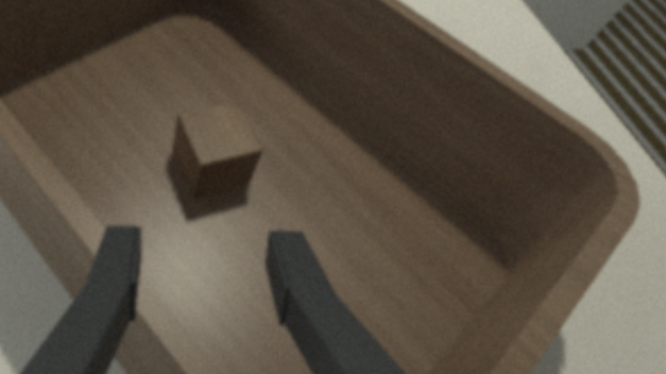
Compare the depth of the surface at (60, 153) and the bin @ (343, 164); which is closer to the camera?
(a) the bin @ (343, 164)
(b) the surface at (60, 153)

b

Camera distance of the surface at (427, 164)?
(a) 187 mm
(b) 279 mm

b

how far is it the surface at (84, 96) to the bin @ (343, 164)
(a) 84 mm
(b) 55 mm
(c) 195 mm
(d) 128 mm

d

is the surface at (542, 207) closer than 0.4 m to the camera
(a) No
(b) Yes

b

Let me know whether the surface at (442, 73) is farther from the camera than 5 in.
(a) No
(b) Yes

b

